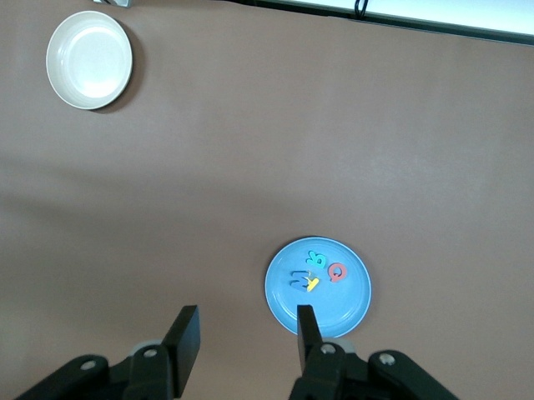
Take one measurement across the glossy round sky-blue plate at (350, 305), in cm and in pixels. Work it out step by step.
Physical size ≈ 20.0 cm
Edges: (264, 280), (371, 292)
Apparent size = √((371 - 264)² + (292 - 280)²) = 108 px
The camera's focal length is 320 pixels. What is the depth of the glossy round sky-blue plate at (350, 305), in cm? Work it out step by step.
Distance from the camera = focal length × physical size / apparent size = 320 × 20.0 / 108 = 59.3 cm
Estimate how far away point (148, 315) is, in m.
0.698
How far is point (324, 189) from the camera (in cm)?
61.6
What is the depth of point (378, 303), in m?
0.609
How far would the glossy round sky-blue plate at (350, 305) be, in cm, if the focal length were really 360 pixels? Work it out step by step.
Distance from the camera = focal length × physical size / apparent size = 360 × 20.0 / 108 = 66.7 cm
